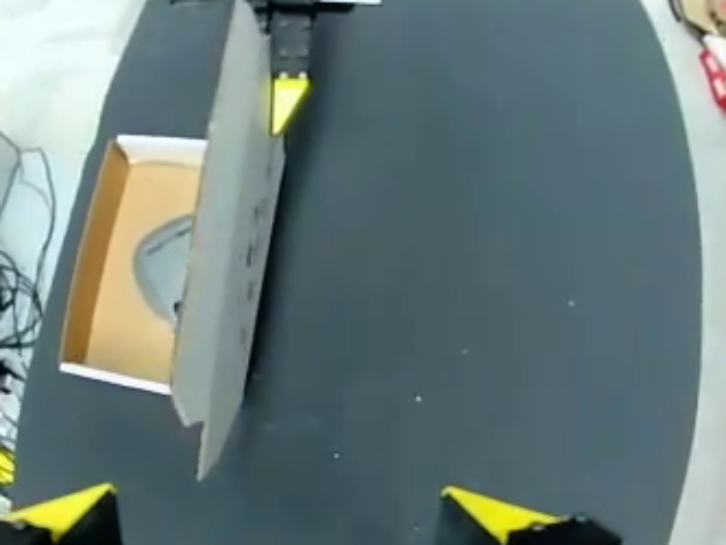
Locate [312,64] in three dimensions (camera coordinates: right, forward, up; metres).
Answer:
(-0.042, 0.420, 0.208)

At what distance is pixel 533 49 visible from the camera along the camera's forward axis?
47.8 centimetres

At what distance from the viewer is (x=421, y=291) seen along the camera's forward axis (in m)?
0.385

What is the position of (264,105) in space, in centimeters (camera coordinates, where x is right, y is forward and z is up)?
(-5.3, 24.7, 9.7)

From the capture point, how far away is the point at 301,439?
1.120 feet

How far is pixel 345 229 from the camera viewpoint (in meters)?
0.385

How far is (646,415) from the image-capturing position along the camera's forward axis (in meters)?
0.403

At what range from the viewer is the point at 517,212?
419 mm

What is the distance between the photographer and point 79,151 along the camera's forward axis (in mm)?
1114

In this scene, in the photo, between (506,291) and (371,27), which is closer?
(506,291)

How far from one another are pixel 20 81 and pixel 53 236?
2.368ft

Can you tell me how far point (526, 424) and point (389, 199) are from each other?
233 mm

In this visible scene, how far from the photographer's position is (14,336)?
879 millimetres

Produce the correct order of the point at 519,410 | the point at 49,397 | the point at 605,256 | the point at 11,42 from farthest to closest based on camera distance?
the point at 11,42, the point at 605,256, the point at 519,410, the point at 49,397

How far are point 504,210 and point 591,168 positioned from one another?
13.7 cm

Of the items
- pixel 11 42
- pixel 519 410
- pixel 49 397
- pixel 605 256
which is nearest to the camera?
pixel 49 397

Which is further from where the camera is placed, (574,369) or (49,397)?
(574,369)

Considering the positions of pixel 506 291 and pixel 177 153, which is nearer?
pixel 177 153

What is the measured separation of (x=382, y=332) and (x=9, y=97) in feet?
5.102

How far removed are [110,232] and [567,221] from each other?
429 millimetres

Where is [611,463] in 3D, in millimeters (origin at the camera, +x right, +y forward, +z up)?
(261, 385, -179)

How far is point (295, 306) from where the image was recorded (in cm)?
36.4

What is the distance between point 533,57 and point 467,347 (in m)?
0.350
